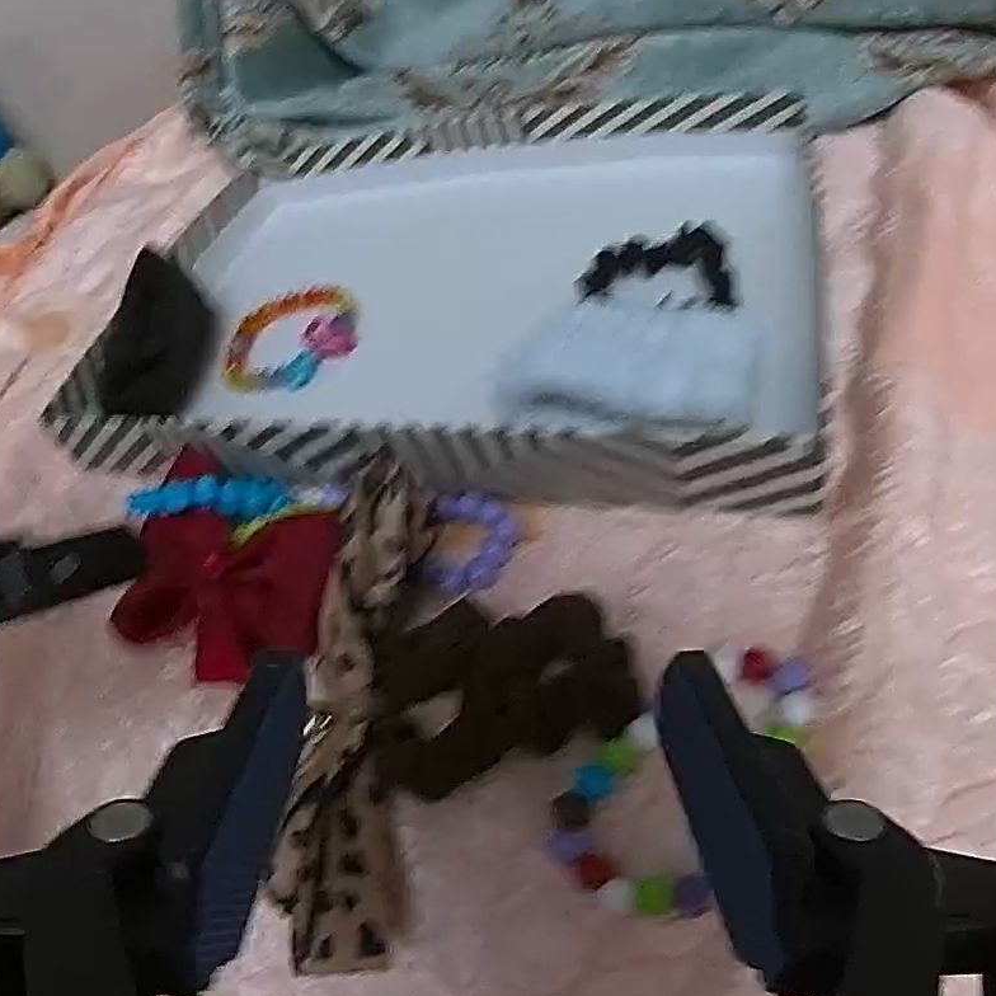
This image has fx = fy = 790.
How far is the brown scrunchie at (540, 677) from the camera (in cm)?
21.2
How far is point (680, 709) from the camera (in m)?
0.104
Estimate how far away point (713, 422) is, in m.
0.223
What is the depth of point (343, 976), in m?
0.175
